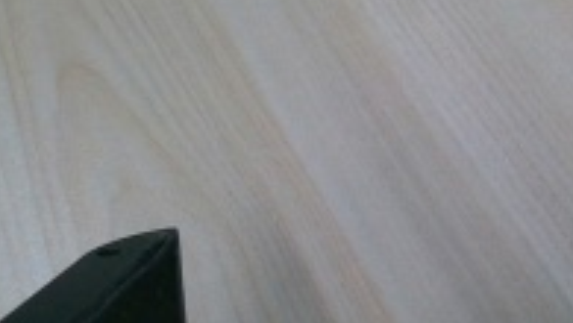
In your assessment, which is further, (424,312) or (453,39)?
(453,39)

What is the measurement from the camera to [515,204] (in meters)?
0.131

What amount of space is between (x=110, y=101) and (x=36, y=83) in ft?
0.065

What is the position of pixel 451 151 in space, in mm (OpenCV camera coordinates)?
(37, -2, 139)

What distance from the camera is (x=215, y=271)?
5.42 inches

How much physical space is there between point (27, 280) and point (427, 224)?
8.6 cm

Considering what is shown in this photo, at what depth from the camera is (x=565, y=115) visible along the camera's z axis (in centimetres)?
13.8

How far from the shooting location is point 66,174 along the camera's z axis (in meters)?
0.155

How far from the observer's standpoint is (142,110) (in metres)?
0.160

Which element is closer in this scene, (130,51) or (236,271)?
(236,271)

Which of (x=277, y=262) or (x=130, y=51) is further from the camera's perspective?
(x=130, y=51)

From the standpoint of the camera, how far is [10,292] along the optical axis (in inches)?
5.70

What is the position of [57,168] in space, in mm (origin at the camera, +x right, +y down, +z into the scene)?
(-51, 2, 156)

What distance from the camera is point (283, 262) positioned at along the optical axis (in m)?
0.135

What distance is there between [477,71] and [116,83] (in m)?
0.087

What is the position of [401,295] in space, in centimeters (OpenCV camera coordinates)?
(2.3, 2.7, 12.7)

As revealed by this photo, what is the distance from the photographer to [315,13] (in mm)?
163

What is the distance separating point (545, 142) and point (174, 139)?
0.084 metres

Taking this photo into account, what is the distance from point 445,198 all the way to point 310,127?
3.5 cm

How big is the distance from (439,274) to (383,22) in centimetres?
6.6

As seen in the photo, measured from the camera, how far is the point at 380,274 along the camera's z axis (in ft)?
0.427
